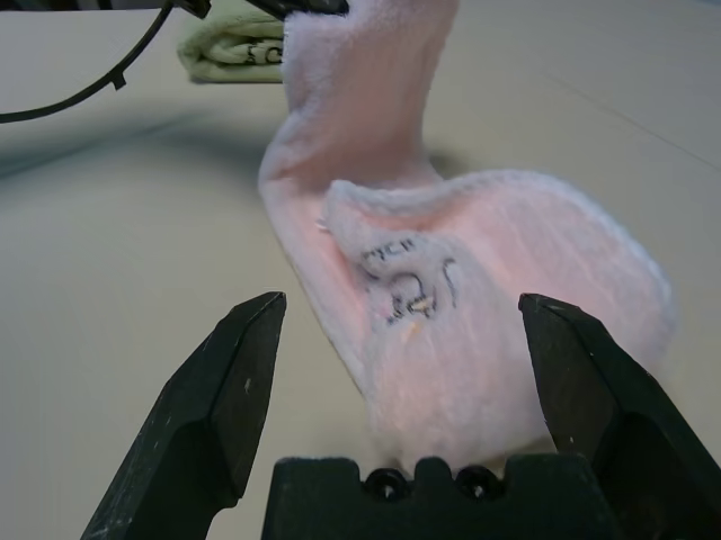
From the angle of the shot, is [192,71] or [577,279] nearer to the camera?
[577,279]

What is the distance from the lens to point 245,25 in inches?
17.59

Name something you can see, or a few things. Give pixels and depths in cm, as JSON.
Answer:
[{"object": "green towel", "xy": [231, 51], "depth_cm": 44.7}]

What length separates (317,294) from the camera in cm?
23.4

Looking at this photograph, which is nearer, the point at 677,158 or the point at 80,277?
the point at 80,277

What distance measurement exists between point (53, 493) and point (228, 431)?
0.395ft

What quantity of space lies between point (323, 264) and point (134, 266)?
0.343 feet

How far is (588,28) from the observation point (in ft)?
2.491

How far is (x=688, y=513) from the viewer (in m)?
0.066

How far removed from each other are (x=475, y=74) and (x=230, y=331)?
1.756 feet

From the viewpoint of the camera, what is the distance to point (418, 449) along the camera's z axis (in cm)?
15.0

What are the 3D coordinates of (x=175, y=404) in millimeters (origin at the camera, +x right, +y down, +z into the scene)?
(-32, 24, 79)

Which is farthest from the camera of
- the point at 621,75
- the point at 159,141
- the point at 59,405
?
the point at 621,75

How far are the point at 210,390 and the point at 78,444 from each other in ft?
0.415

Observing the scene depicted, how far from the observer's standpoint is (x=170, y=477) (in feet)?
0.235

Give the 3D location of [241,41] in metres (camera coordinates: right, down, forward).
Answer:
(-0.114, -0.234, 0.451)

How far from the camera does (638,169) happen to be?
390 mm

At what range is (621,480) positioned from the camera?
0.079m
